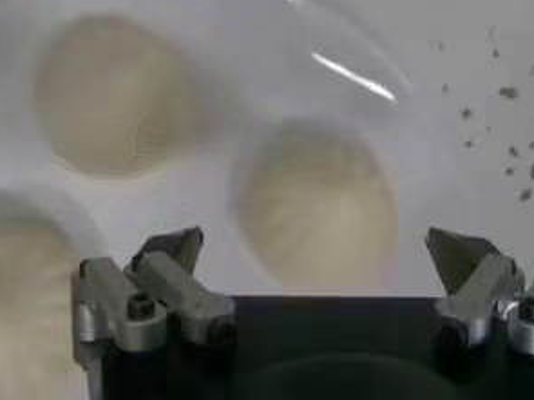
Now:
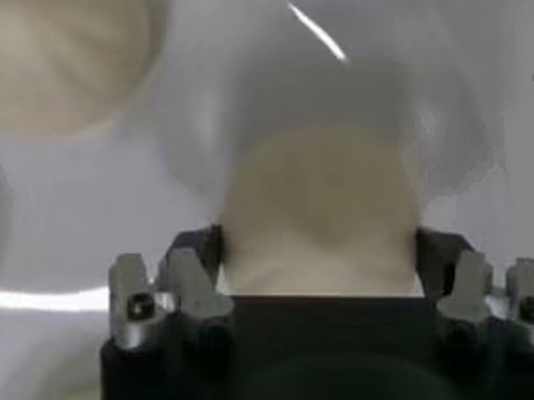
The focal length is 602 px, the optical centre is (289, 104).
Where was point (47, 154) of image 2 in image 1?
[127, 197]
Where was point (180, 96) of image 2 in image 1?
[218, 137]
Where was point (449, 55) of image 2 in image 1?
[392, 77]
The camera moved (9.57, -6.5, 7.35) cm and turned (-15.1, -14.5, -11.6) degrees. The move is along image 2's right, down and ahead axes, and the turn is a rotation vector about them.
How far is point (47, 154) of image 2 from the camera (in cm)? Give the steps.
Same point in image 1: (127, 197)
Lens distortion: small
With the camera's turn undone = (127, 197) rotated by (15.1, 14.5, 11.6) degrees = (284, 19)
Parallax in x = 284 - 47 = 237 px
Pixels from centre = 284 - 289 = -5 px
Depth = (focal length * move right - pixels from centre * move ahead) / parallax = (602 * 9.57 - (-5) * 7.35) / 237 = (5761.14 - (-36.75)) / 237 = 5797.89 / 237 = 24.5 cm
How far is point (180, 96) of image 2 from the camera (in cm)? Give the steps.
Same point in image 1: (218, 137)
Lens distortion: small
With the camera's turn undone = (218, 137) rotated by (15.1, 14.5, 11.6) degrees = (382, -23)
Parallax in x = 382 - 180 = 202 px
Pixels from centre = 382 - 289 = 93 px
Depth = (focal length * move right - pixels from centre * move ahead) / parallax = (602 * 9.57 - 93 * 7.35) / 202 = (5761.14 - 683.55) / 202 = 5077.59 / 202 = 25.1 cm
